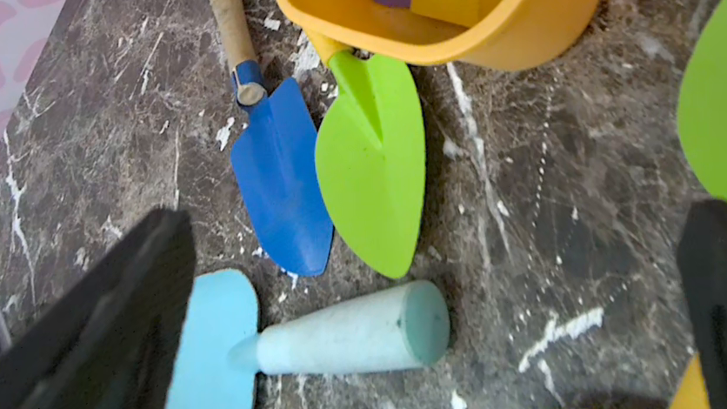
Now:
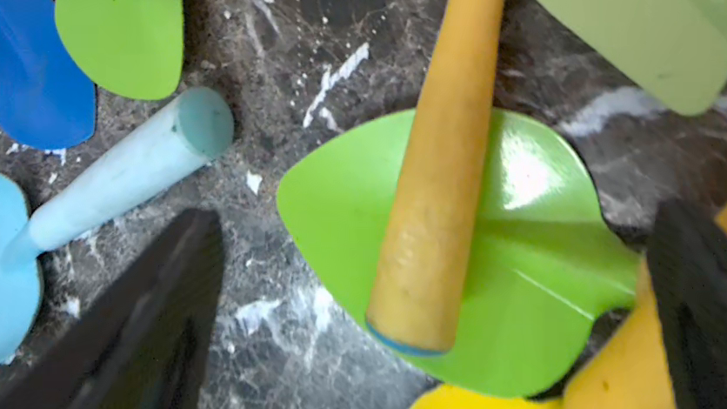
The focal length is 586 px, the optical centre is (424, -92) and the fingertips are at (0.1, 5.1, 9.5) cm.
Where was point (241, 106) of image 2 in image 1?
[459, 314]
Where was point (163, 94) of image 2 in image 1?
[393, 273]
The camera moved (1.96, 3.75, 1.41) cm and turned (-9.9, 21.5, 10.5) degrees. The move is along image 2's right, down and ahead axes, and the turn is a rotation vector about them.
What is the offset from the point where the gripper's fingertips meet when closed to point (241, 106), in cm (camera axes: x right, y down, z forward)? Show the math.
Match in image 1: (459, 314)
Lens distortion: small, but non-square pixels can throw off triangulation
Estimated depth: about 23.1 cm
Right of the camera: about -7.2 cm
Down from the camera: about 7.3 cm
From the fingertips = (right, down, depth) - fingertips = (-7.2, 7.3, 23.1) - (0.1, 5.1, 9.5) = (-7.3, 2.2, 13.6) cm
Would the fingertips close on that exact spot? no
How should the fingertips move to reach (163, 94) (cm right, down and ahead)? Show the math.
Match in image 1: (393, 273)
Lens distortion: small, but non-square pixels can throw off triangulation
Estimated depth: about 22.5 cm
Right of the camera: about -10.1 cm
Down from the camera: about 6.7 cm
From the fingertips = (right, down, depth) - fingertips = (-10.1, 6.7, 22.5) - (0.1, 5.1, 9.5) = (-10.2, 1.6, 13.0) cm
Would the fingertips close on that exact spot? no
